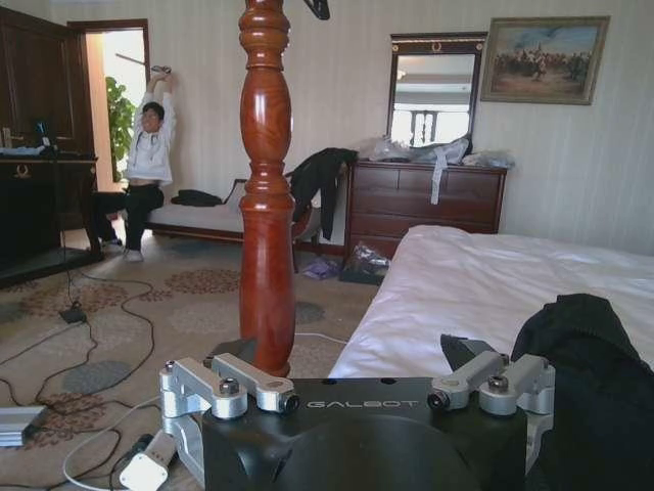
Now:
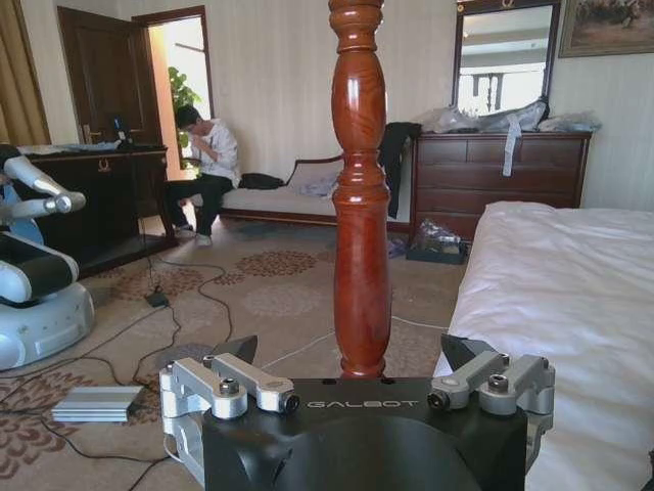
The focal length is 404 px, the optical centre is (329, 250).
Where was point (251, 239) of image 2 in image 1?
[184, 257]
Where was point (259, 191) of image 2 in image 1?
[194, 208]
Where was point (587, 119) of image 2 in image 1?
[502, 156]
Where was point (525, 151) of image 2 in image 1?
[450, 182]
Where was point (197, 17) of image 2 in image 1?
[139, 30]
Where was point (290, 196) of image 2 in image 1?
[227, 215]
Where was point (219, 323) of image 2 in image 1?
[140, 340]
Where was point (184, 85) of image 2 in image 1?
[122, 96]
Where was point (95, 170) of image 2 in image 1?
[11, 175]
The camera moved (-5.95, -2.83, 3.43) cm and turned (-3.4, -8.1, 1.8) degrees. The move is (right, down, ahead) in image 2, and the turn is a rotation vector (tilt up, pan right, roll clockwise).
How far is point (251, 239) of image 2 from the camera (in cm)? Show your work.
In image 1: (184, 257)
Lens distortion: small
With the camera's turn undone = (184, 257) rotated by (3.4, 8.1, -1.8) degrees = (246, 237)
Disparity in x = 246 - 251 = -5 px, too small to triangulate
Depth ≈ 357.0 cm
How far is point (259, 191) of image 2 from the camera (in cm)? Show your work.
In image 1: (194, 208)
Lens distortion: small
With the camera's turn undone = (194, 208) rotated by (3.4, 8.1, -1.8) degrees = (253, 189)
Disparity in x = 253 - 259 = -6 px, too small to triangulate
Depth ≈ 360.3 cm
